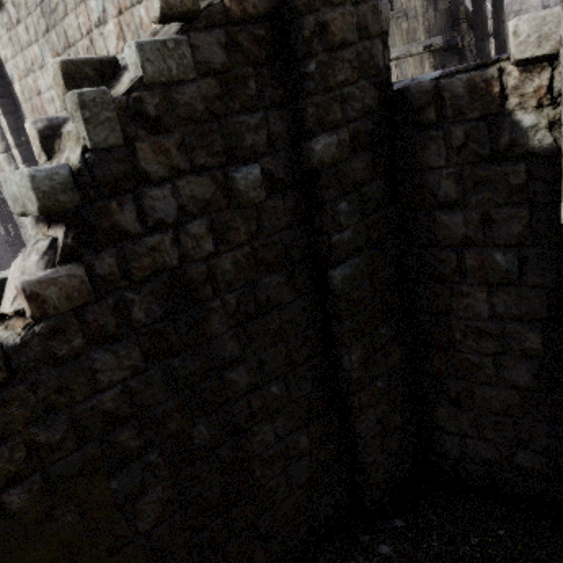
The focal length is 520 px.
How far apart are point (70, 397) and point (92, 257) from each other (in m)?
1.27

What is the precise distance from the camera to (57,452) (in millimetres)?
4457

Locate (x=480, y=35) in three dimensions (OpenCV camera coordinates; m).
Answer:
(6.34, -7.74, 18.44)

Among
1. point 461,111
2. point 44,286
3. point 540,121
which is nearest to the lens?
point 44,286

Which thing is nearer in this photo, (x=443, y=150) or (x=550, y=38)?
(x=550, y=38)

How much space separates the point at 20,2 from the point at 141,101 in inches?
299

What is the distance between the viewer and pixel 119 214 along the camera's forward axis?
4701 mm

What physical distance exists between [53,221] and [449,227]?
4467mm

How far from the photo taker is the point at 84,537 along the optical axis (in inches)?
184

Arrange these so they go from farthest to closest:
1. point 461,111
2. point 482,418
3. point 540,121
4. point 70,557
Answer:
point 482,418 → point 461,111 → point 540,121 → point 70,557

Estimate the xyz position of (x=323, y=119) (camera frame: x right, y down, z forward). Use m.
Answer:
(0.42, -1.64, 5.78)

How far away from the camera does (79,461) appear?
459 cm

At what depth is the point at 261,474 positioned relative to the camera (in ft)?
20.3

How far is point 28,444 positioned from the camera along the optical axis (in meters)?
4.28

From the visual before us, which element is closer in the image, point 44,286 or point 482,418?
point 44,286

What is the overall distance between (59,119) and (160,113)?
0.89 metres

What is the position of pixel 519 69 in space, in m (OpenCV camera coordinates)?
(2.33, -2.03, 5.62)

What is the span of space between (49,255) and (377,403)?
464 centimetres

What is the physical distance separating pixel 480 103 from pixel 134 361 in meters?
4.47

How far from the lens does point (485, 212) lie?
626 centimetres

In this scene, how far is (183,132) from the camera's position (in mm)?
5042

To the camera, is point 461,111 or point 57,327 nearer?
point 57,327

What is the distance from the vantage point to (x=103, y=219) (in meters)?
4.61
